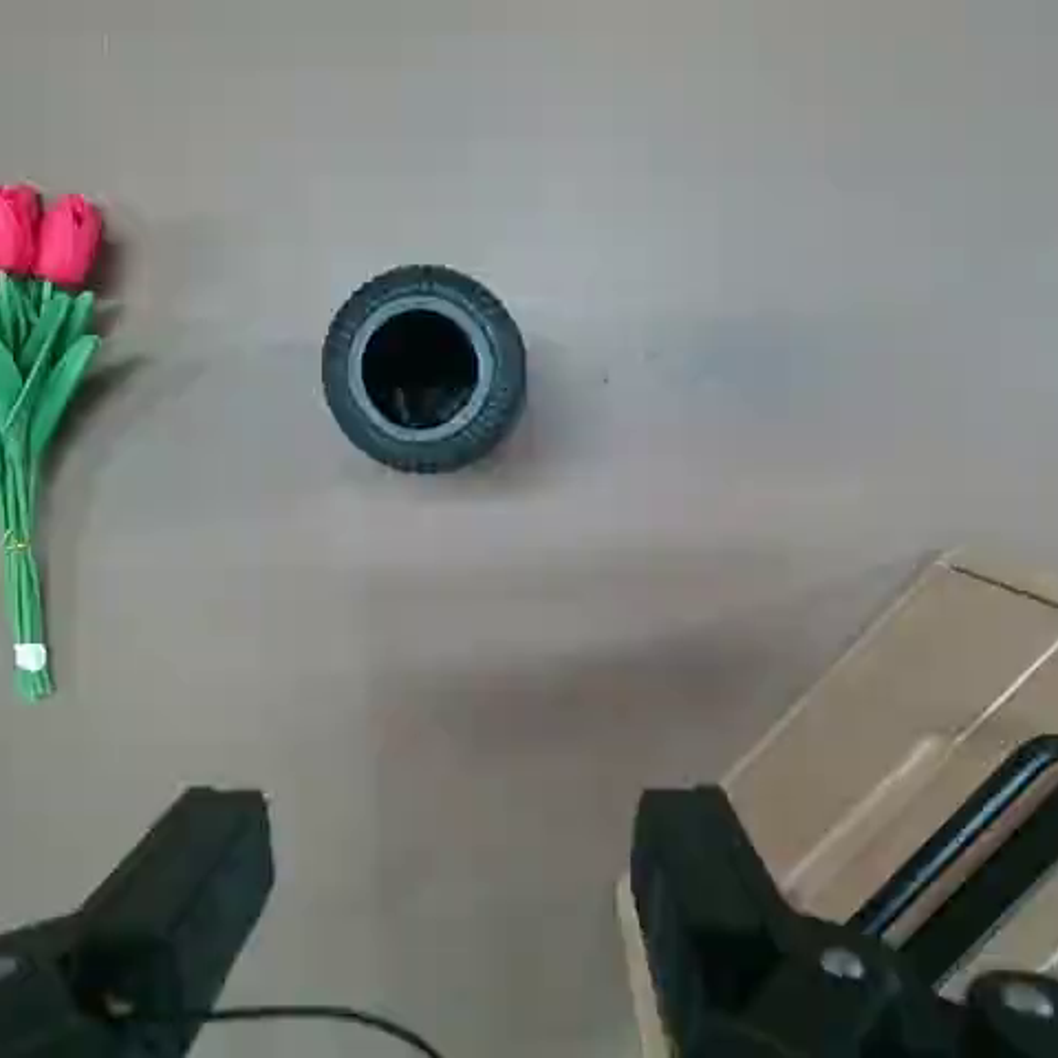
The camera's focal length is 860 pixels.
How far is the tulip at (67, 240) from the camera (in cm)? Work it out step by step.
True span: about 5.3 cm
Edge pixels: (57, 283), (79, 197)
Span in the image = sqrt((79 - 57)^2 + (283 - 197)^2) = 89 px
Distance = focal length * true span / span in the image = 860 * 5.3 / 89 = 51.2 cm
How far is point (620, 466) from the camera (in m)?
0.58
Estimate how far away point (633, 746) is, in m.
0.60
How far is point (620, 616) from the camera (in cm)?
59.0
